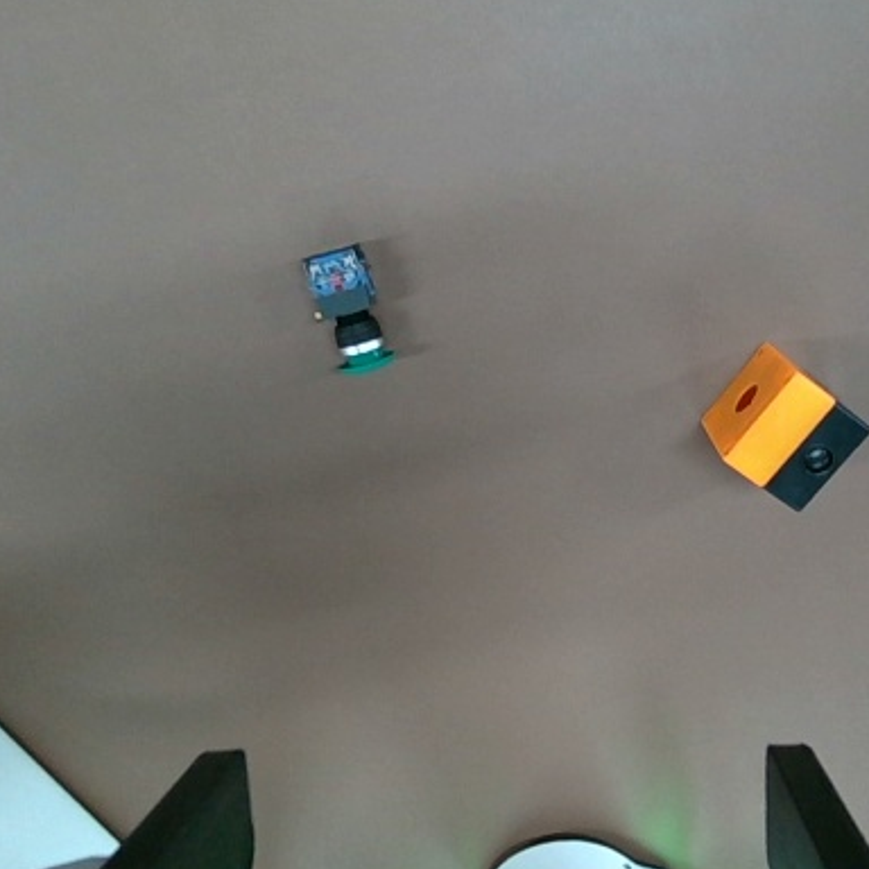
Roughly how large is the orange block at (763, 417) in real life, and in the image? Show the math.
True size ≈ 7.0 cm
Endpoints: (727, 460), (801, 372)
Apparent size = √((801 - 727)² + (460 - 372)²) = 115 px
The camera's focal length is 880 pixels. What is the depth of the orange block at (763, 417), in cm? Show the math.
Depth = focal length · true size / apparent size = 880 · 7.0 / 115 = 53.6 cm
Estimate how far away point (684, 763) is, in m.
0.73
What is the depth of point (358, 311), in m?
0.55
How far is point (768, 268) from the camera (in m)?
0.58
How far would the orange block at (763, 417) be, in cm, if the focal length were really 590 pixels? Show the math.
Depth = focal length · true size / apparent size = 590 · 7.0 / 115 = 35.9 cm
